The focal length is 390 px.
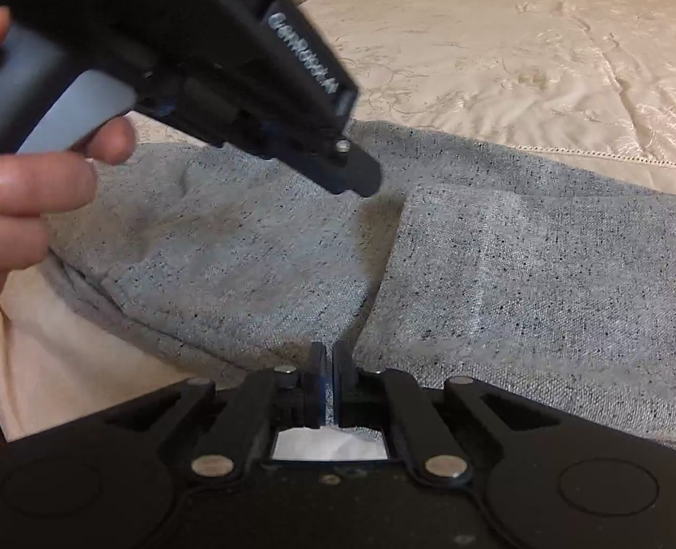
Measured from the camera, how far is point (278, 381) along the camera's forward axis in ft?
0.310

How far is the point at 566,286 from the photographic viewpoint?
0.558 feet

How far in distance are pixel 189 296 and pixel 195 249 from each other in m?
0.039

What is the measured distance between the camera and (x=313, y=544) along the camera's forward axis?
0.141ft

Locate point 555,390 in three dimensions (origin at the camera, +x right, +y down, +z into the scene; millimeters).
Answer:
(85, 46, 136)

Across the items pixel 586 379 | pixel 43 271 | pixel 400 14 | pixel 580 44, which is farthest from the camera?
pixel 400 14

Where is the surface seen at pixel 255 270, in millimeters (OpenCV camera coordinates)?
(-46, -2, 223)

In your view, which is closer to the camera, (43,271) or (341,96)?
(341,96)

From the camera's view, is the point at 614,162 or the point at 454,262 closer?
the point at 454,262

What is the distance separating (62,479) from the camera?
4.5cm

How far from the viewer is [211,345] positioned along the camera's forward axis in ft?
0.640

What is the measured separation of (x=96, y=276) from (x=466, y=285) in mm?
235

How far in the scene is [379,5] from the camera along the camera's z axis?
93.1cm

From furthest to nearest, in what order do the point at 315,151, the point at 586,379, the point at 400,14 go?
the point at 400,14, the point at 315,151, the point at 586,379

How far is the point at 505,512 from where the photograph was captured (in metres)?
0.045

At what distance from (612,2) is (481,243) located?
3.942 feet

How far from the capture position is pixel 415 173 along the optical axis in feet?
0.876

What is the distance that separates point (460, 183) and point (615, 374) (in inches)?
6.23

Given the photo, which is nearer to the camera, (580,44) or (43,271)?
(43,271)

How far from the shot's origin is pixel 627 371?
0.133m

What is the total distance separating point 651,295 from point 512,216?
0.302 ft

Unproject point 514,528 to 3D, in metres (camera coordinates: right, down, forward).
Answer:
(0.024, 0.034, 0.042)

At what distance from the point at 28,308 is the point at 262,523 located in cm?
34.5
